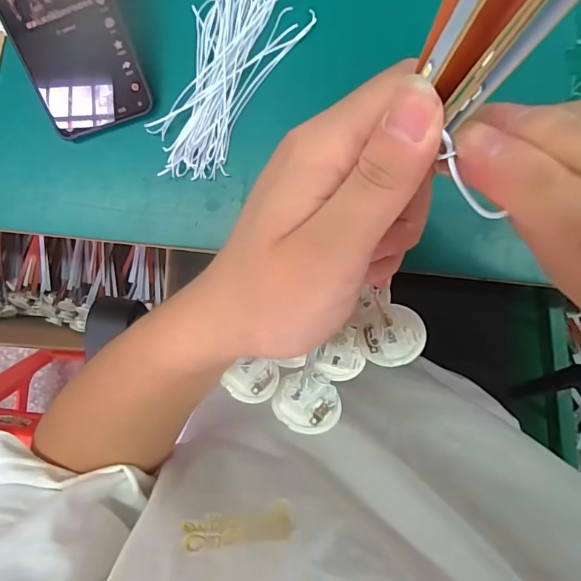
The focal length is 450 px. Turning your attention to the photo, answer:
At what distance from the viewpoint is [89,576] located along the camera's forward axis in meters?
0.201

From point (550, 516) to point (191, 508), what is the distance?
18.2cm

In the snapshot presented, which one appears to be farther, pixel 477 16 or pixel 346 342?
pixel 346 342

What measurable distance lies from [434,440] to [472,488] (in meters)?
0.051

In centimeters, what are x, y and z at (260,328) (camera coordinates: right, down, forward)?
(-1.2, 1.2, 15.7)

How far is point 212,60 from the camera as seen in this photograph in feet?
0.993

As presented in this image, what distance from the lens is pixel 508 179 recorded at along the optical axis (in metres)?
0.132

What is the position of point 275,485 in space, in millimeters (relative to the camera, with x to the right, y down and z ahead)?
(-11, 108, 265)

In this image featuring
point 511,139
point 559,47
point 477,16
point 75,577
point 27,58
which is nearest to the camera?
point 477,16

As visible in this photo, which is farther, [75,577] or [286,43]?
[286,43]

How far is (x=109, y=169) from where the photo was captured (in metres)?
0.317

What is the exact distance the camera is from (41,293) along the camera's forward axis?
3.019ft

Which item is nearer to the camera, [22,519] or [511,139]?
[511,139]

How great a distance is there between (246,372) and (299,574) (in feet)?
0.300

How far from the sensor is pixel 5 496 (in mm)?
230

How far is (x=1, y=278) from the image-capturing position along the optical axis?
909mm

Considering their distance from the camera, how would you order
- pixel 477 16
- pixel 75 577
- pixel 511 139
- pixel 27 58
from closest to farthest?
pixel 477 16
pixel 511 139
pixel 75 577
pixel 27 58

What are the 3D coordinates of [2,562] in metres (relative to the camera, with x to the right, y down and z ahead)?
(-0.126, 0.117, 0.187)

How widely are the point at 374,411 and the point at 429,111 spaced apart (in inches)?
10.72

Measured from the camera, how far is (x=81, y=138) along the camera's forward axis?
1.026ft

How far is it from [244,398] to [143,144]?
7.55 inches

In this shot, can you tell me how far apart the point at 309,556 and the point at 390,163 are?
17.1 cm

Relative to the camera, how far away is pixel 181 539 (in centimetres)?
21.9
